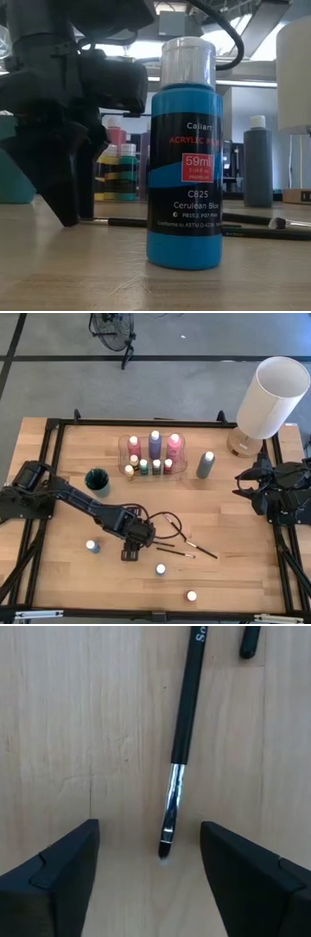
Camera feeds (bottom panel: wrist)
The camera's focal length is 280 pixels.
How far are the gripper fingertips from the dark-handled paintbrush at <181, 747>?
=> That's about 0.038 m.
